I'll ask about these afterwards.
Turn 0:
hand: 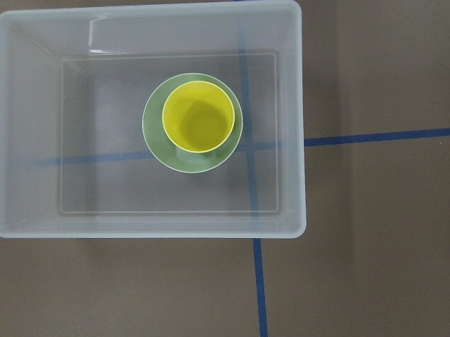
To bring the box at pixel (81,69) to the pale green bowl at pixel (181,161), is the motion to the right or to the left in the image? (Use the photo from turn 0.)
right
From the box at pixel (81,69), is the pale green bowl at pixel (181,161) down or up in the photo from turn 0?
down
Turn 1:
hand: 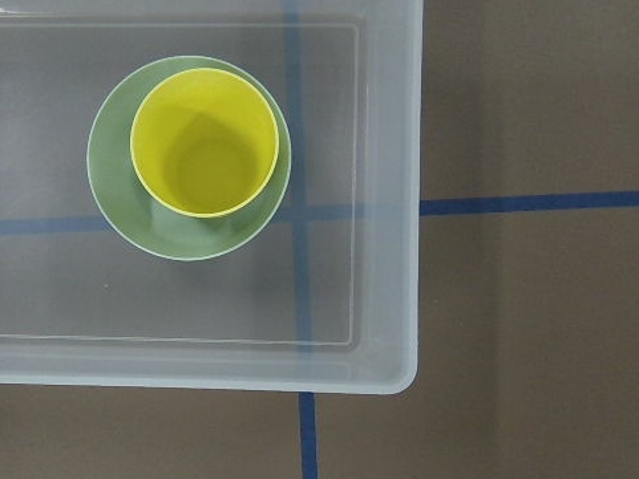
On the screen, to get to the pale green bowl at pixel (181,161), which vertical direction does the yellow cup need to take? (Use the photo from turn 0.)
down
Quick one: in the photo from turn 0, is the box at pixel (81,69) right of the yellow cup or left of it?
left
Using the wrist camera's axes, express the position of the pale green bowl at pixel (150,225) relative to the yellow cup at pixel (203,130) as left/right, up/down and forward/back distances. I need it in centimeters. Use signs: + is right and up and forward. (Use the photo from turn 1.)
[-3.2, -6.1, -1.1]
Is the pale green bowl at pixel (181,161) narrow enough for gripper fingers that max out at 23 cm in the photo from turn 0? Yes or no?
yes
